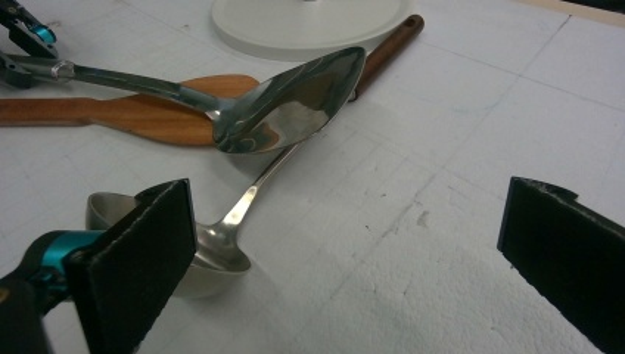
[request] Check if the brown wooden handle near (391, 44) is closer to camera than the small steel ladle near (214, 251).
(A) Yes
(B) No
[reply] (B)
